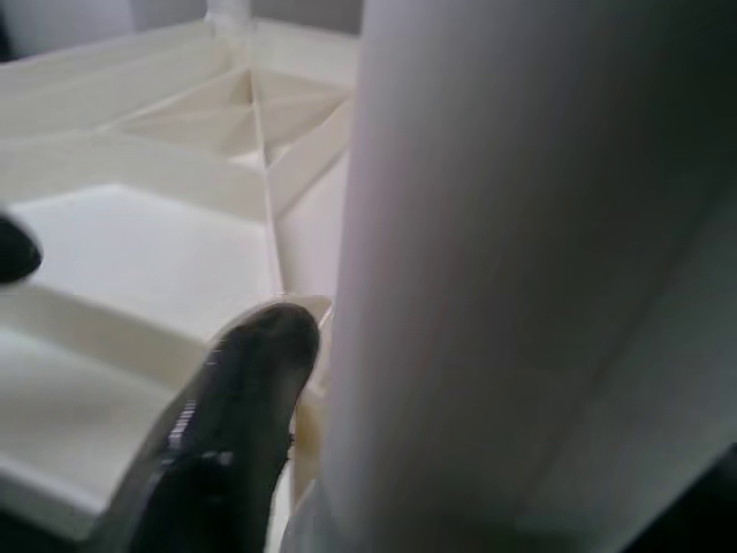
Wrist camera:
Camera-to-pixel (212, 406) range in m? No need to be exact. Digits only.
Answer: 0.06
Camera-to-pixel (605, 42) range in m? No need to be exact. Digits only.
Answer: 0.04
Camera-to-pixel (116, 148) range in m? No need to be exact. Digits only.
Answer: 0.26
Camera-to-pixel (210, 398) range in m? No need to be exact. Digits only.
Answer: 0.06
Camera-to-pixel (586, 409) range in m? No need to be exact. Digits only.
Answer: 0.06
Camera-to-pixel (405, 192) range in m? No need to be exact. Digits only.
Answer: 0.05
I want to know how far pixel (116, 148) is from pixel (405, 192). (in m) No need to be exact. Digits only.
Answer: 0.27
